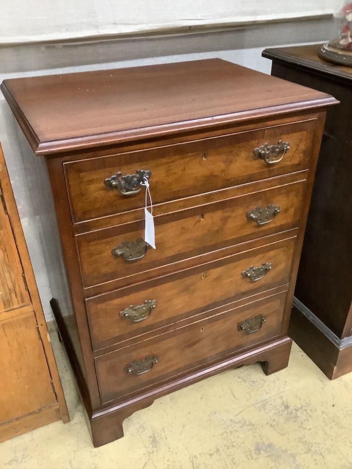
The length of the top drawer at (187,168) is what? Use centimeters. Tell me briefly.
Looks like 47 centimetres.
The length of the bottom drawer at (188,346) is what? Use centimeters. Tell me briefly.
Looks like 46 centimetres.
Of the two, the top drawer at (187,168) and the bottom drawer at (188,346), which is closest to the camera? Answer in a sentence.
The top drawer is in front.
